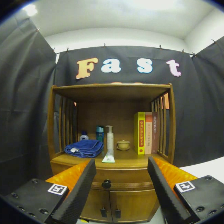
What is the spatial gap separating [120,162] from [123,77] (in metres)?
1.071

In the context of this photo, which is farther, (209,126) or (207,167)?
(209,126)

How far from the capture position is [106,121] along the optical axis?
0.839 m

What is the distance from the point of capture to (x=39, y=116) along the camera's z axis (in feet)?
3.406

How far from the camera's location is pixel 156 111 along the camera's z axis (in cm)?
68.5

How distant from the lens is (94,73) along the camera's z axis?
1325 mm

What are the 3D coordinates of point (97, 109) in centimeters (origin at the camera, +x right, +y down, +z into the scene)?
(-11.4, -2.2, 86.4)

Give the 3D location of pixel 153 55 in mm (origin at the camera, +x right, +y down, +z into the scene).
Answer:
(550, -900, 1292)

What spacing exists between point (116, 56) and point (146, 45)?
58.4cm

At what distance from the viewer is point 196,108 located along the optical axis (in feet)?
3.539

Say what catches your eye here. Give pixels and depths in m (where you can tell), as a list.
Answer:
- tube (108, 157): 0.543 m
- cabinet (111, 208)

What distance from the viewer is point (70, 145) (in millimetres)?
615

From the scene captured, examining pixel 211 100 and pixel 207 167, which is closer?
pixel 207 167

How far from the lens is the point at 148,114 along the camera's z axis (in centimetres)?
64.5

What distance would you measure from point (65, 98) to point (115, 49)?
1.188 meters

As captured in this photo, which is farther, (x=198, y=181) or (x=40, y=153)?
(x=40, y=153)

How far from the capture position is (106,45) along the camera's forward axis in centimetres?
148.6

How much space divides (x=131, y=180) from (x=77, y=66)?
5.115ft
